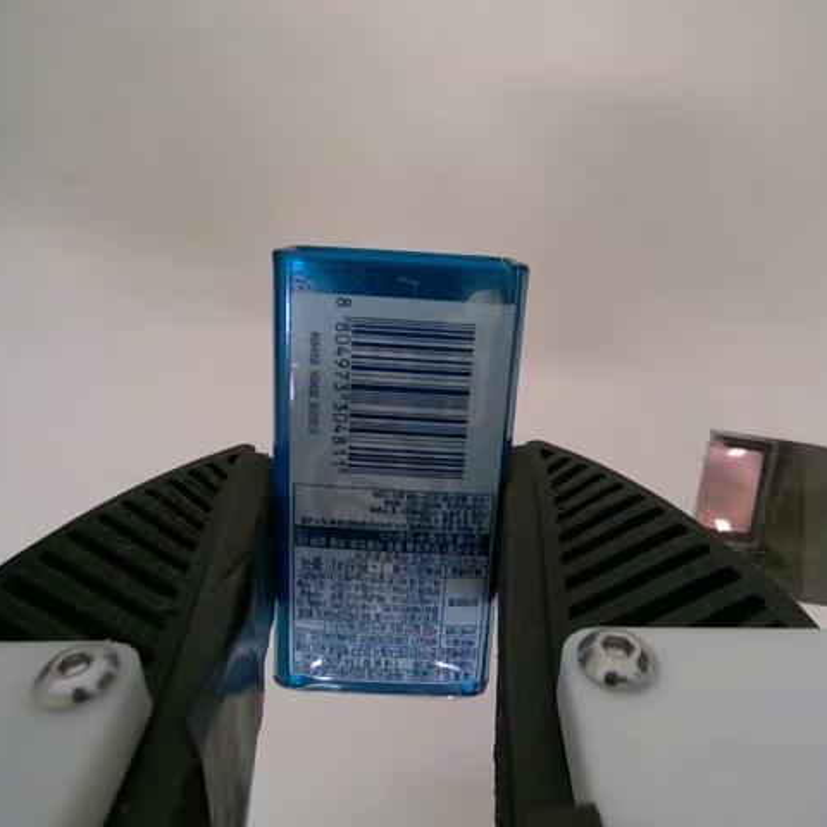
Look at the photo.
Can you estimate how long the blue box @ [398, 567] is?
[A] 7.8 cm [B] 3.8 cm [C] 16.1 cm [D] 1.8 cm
[A] 7.8 cm
